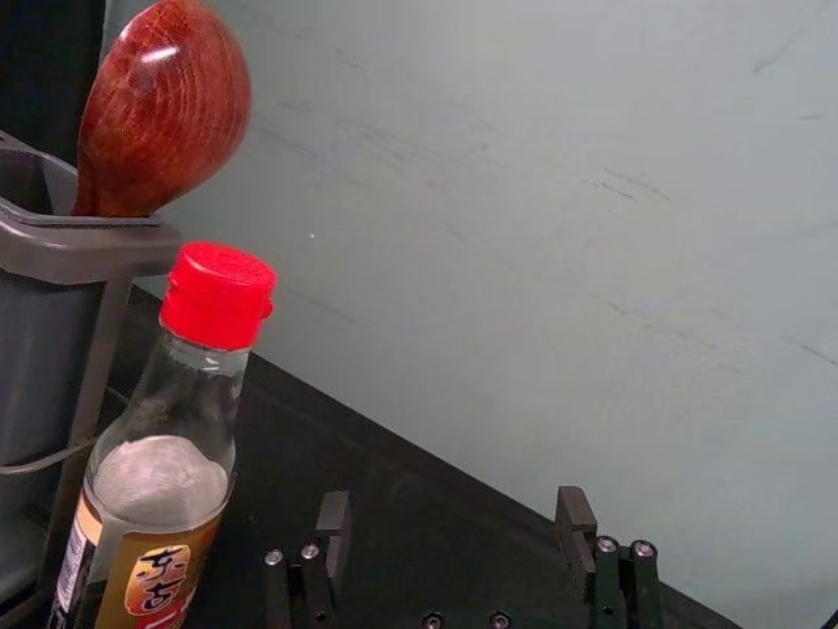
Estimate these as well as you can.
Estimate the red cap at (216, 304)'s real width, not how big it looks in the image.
3.0 centimeters.
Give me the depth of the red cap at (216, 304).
14.7 centimeters.
